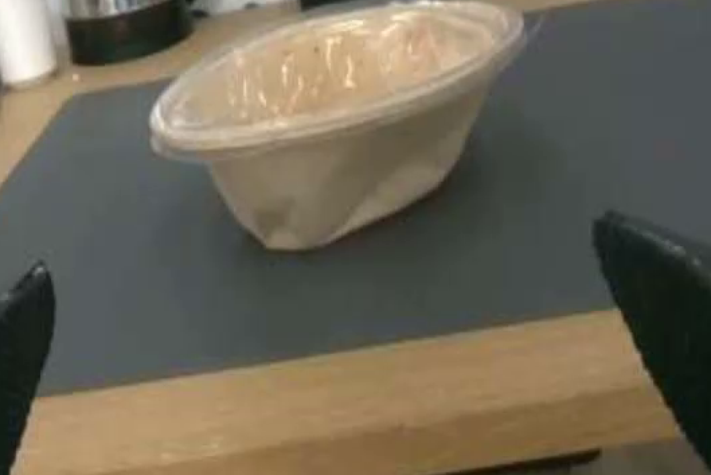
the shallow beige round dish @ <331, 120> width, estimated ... 167 millimetres
